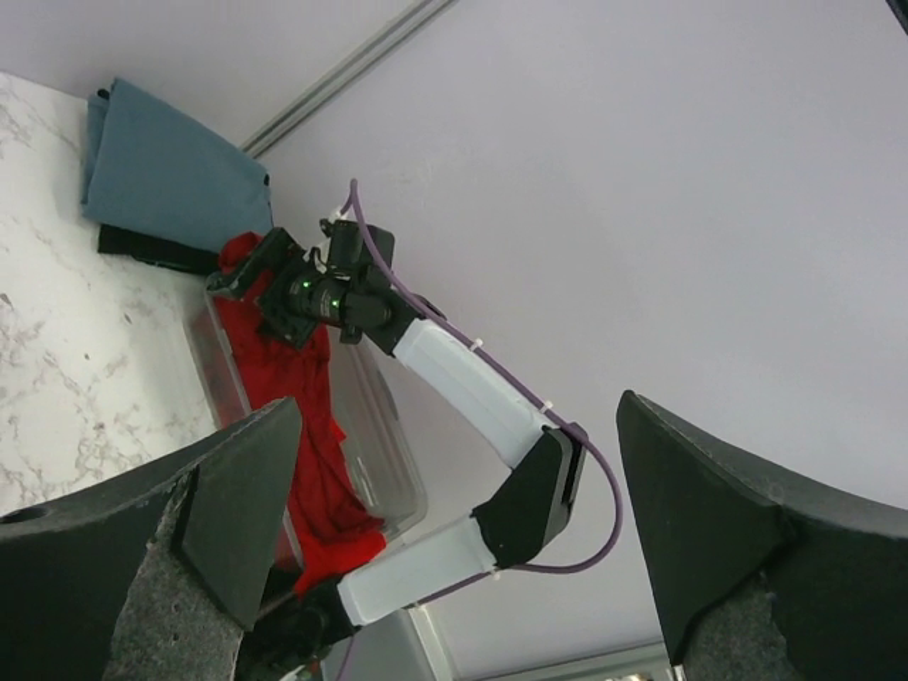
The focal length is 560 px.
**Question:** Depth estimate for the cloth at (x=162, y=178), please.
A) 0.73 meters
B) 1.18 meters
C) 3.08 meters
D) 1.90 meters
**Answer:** A

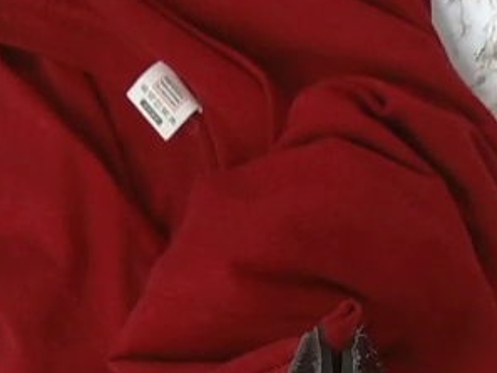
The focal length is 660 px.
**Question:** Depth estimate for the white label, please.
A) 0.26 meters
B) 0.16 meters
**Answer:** A

